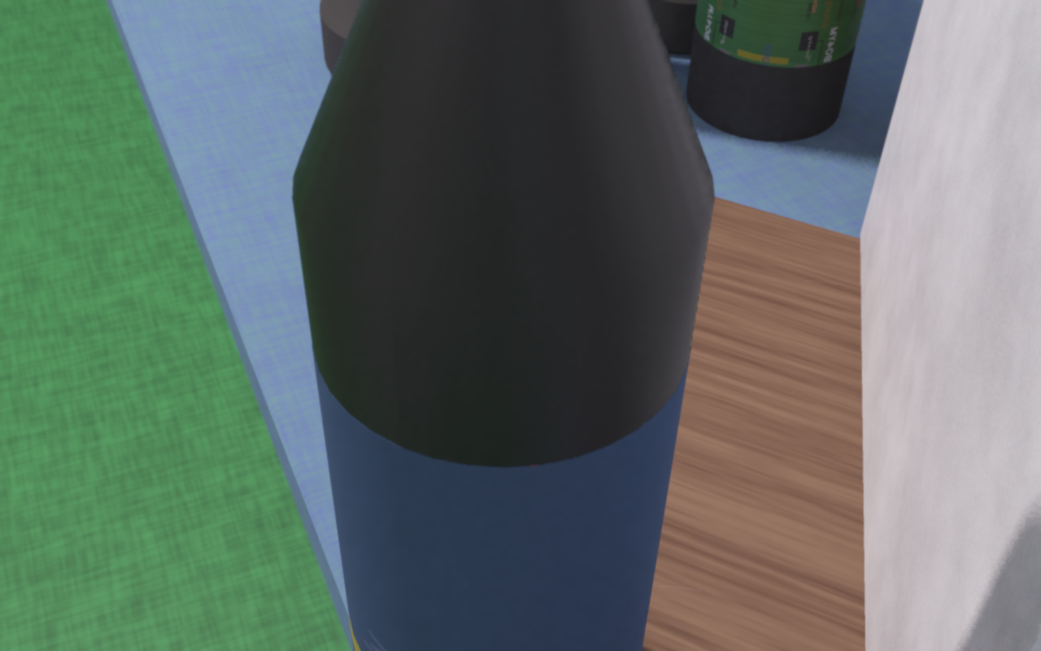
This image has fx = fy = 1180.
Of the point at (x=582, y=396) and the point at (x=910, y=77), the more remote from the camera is the point at (x=910, y=77).
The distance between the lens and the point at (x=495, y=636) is 25 centimeters.
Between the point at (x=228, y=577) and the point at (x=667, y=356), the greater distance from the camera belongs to the point at (x=228, y=577).
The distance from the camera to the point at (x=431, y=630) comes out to 25 centimeters.
